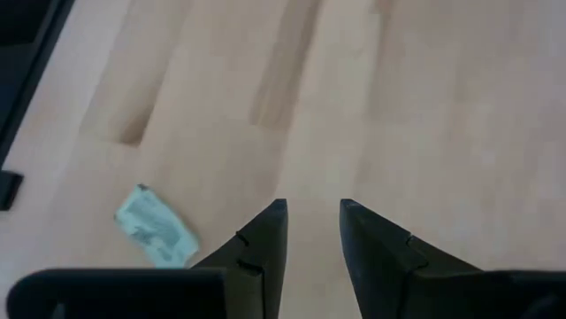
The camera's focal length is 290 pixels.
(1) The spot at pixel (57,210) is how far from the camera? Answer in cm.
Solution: It's about 19.0 centimeters away.
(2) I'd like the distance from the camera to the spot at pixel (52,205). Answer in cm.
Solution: 19.1 centimeters or so.
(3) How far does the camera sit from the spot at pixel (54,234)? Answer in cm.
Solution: 18.7 centimeters, roughly.
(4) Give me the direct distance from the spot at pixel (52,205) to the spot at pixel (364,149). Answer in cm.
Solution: They're about 21.0 centimeters apart.
